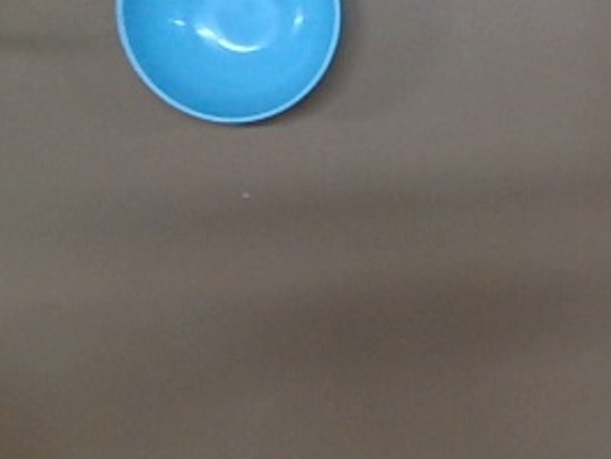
1. Please tell me the depth of the spot at [403, 237] as seen from the camera. (in mm) A rough figure will do.
Roughly 619 millimeters
2. Tell me the distance from the camera to the spot at [437, 148]. (in mm) A rough figure will do.
Roughly 601 millimeters
3. Distance of the spot at [483, 42] from the lens (mm)? A rough figure will do.
Roughly 580 millimeters
4. Where along the depth axis is the spot at [272, 106], counting from the camera (mm)? A rough figure will do.
Roughly 563 millimeters
5. How far does the spot at [359, 301] lie from the point of view of this shot (mm)? A rough figure will do.
Roughly 634 millimeters
6. Estimate depth: the spot at [315, 446]. (in mm) A rough figure will do.
Roughly 665 millimeters
7. How far does the camera sit from the spot at [437, 90] (mm)? A rough figure will do.
Roughly 591 millimeters
